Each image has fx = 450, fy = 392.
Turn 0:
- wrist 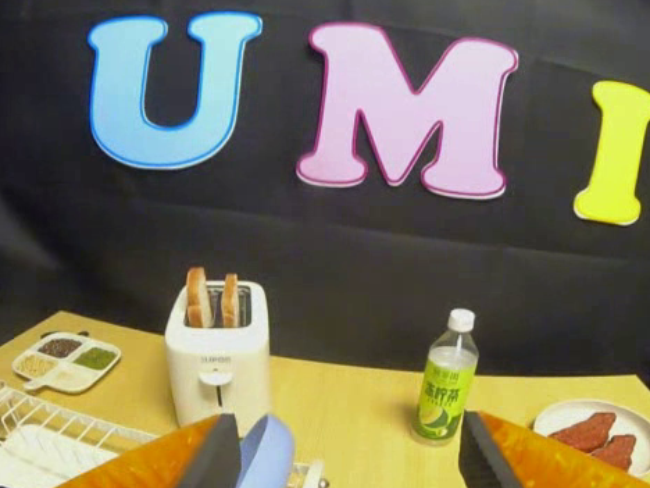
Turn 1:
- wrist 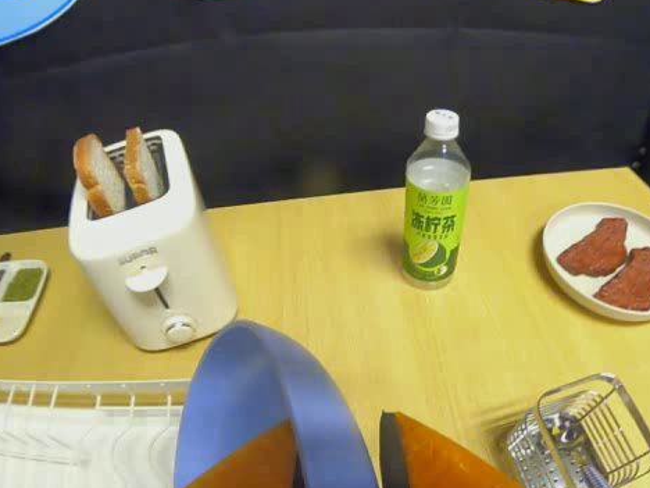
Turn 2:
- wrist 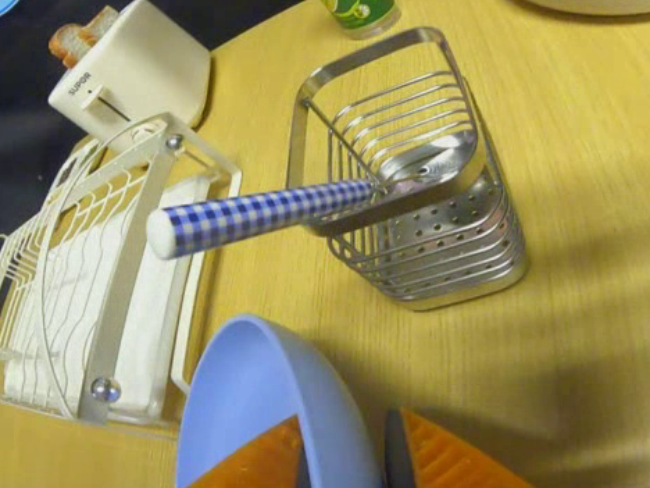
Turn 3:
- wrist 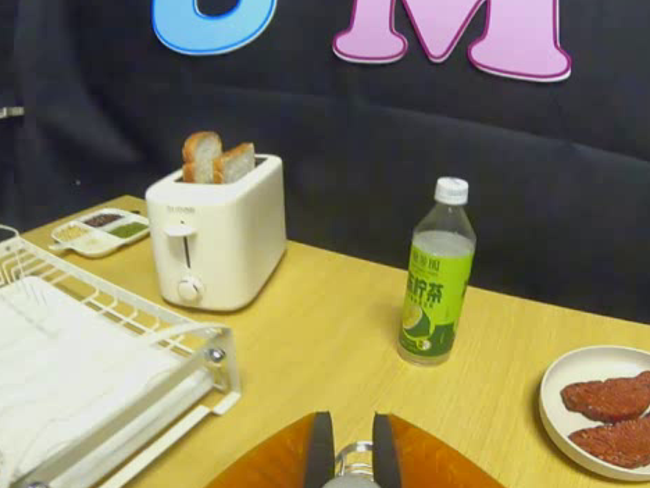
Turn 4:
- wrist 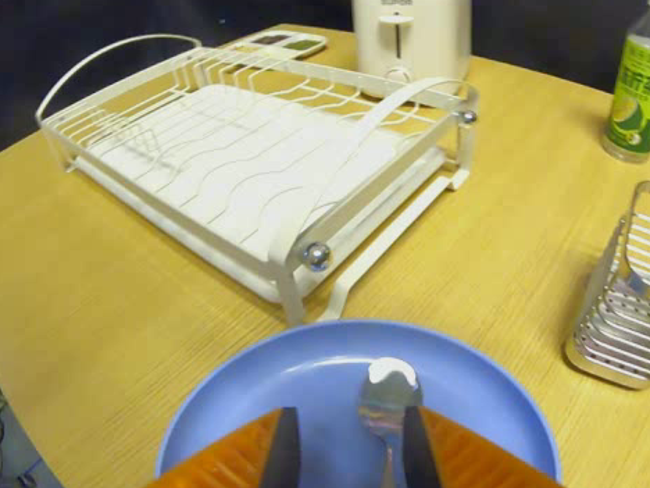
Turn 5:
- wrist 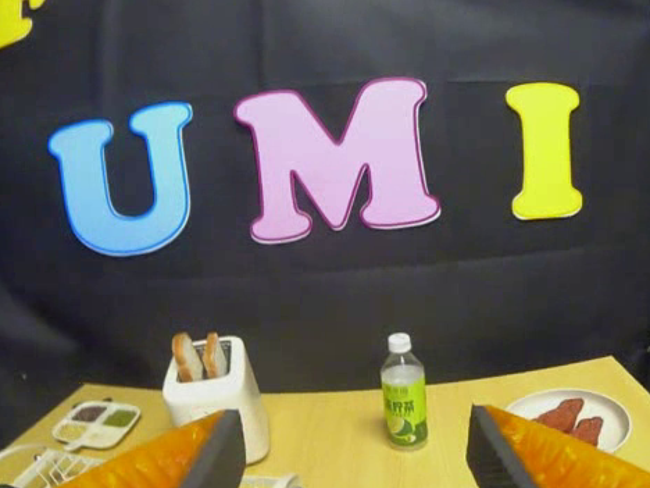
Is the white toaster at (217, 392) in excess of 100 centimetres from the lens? nope
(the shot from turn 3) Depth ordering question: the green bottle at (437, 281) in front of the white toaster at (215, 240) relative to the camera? yep
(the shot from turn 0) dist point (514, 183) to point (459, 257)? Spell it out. seventeen centimetres
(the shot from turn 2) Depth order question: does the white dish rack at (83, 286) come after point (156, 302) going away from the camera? yep
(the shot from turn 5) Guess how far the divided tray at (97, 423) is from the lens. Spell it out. sixty-seven centimetres
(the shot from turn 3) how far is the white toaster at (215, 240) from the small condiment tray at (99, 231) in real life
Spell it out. thirty-three centimetres
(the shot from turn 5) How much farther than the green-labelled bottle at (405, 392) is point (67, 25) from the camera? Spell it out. eighteen centimetres
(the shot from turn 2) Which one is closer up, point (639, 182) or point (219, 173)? point (639, 182)
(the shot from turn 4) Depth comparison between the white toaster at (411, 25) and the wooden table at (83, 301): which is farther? the white toaster
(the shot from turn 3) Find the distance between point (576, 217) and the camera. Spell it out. fifty-eight centimetres
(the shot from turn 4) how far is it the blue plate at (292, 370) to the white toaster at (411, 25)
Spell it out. forty centimetres
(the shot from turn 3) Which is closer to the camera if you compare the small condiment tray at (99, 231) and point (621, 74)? point (621, 74)
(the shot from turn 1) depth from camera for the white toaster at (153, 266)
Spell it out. thirty-five centimetres
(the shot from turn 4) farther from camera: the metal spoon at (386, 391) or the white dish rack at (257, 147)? the white dish rack
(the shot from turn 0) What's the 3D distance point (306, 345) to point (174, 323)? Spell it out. thirty-four centimetres
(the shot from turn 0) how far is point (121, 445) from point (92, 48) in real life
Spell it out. seventy-one centimetres
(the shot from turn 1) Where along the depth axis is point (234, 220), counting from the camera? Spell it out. fifty-nine centimetres
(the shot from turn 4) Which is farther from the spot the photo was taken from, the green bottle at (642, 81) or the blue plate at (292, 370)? the green bottle
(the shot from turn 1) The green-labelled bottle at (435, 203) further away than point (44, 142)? nope
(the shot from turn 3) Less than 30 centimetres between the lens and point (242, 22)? nope
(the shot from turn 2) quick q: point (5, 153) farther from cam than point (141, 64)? yep
